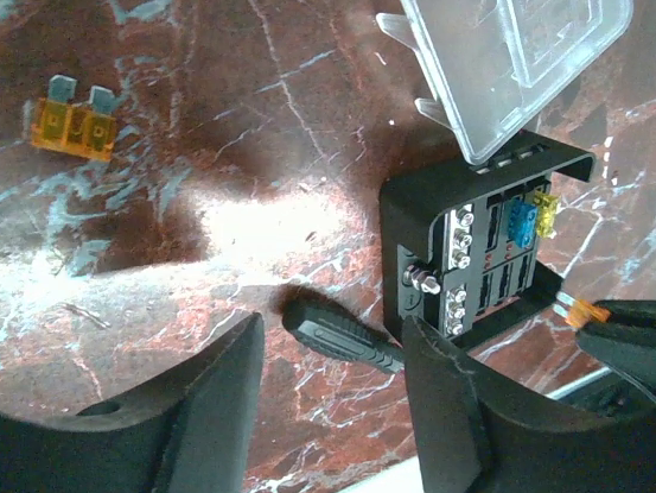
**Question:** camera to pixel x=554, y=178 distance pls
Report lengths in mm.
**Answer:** 238 millimetres.

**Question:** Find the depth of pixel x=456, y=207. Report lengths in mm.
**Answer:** 164 millimetres.

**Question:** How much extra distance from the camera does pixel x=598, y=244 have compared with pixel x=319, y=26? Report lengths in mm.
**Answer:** 151 millimetres.

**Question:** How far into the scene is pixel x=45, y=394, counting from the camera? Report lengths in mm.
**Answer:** 157 millimetres.

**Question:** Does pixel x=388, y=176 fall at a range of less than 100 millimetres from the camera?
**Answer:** No.

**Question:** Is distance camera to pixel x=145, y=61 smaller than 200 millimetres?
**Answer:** Yes.

